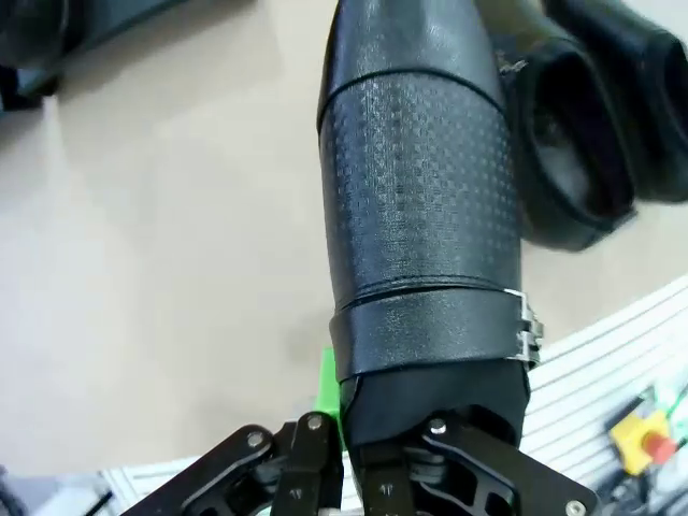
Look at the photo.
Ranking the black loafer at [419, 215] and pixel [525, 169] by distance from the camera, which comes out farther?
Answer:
pixel [525, 169]
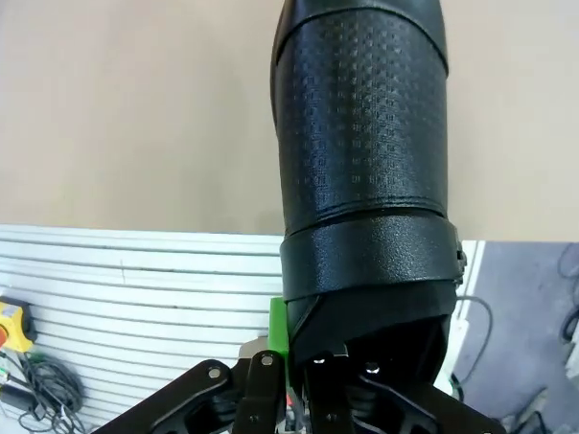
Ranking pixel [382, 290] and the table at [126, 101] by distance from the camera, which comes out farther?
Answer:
table at [126, 101]
